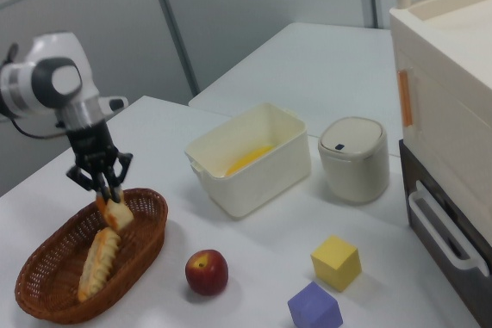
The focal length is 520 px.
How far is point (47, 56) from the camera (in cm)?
90.7
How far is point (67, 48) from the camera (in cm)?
95.1
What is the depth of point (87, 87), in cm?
98.8
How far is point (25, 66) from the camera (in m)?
0.878
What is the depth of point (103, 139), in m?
1.019
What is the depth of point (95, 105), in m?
0.997
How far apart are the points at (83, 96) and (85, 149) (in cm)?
10.3
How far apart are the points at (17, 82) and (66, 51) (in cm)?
11.2
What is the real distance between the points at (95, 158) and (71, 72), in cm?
19.7
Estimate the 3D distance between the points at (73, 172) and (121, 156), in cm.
10.1
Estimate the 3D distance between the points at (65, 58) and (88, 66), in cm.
6.5
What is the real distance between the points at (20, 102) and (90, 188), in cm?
24.9
